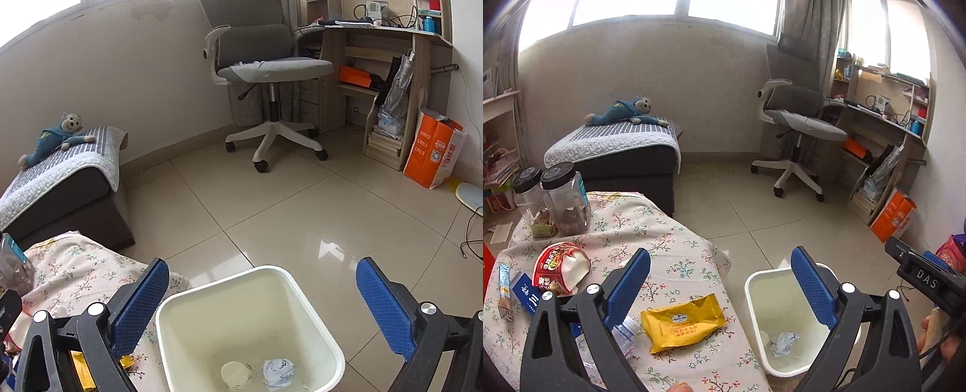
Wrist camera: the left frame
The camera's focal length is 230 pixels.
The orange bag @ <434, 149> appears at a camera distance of 71.5 cm.
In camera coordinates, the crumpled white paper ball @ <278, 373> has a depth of 33.3 cm.
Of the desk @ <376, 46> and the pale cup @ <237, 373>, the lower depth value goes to the pale cup.
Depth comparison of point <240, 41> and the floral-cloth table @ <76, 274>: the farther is point <240, 41>.
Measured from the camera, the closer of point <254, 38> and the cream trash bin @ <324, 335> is the cream trash bin @ <324, 335>.
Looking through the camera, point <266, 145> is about 111.9 cm away.
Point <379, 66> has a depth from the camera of 104.0 cm.
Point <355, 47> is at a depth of 108.8 cm.
